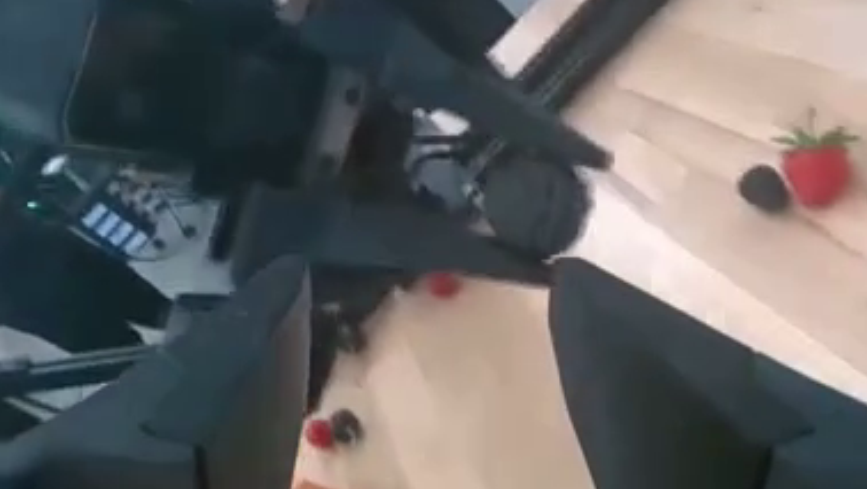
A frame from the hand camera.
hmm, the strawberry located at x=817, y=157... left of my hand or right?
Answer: Right.
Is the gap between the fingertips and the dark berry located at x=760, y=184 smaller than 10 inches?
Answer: No.
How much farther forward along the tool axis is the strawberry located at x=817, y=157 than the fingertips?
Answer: Around 10.9 inches.
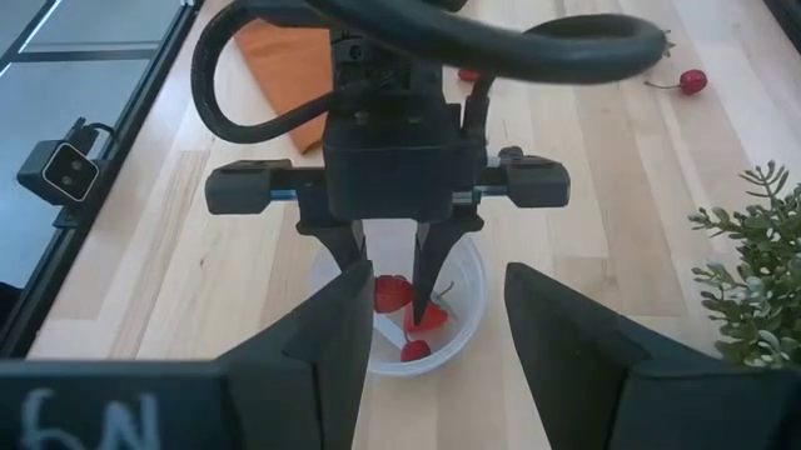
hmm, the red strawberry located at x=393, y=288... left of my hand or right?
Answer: Left.
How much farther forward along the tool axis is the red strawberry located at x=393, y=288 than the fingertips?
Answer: Around 4.8 inches.
